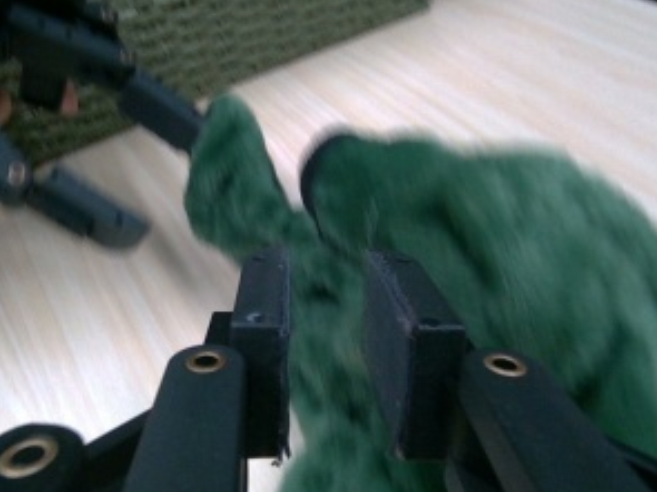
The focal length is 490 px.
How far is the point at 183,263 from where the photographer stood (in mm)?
249

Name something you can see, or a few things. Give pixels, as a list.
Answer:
- toy (520,239)

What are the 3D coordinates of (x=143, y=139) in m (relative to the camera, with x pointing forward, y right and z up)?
(0.313, -0.124, 0.072)

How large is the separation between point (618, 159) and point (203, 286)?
0.248 meters

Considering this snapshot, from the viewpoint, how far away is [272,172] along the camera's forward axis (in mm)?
201

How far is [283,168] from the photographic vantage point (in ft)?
0.966

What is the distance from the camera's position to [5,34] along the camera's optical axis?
0.173 meters

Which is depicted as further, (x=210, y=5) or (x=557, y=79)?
(x=557, y=79)

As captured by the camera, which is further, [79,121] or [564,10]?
[564,10]

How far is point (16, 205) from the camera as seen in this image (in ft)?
0.529

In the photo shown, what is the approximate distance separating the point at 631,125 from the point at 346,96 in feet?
0.583

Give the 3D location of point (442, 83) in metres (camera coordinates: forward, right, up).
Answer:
(0.349, 0.078, 0.114)

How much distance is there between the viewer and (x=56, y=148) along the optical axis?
295mm

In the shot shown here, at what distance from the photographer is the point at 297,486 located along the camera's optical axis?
0.533 feet

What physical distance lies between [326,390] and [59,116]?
0.239 metres

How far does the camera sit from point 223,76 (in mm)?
338

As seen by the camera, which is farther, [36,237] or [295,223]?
[36,237]

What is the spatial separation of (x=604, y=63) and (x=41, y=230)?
391mm
